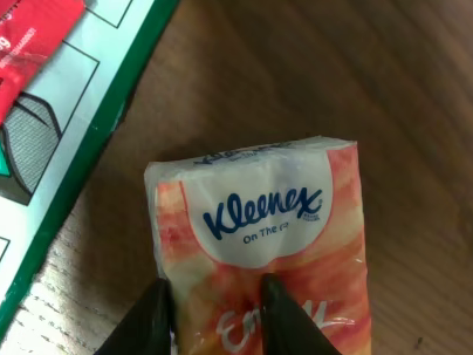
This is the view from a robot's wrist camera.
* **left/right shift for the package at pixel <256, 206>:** right 11 millimetres
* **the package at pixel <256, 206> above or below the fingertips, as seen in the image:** above
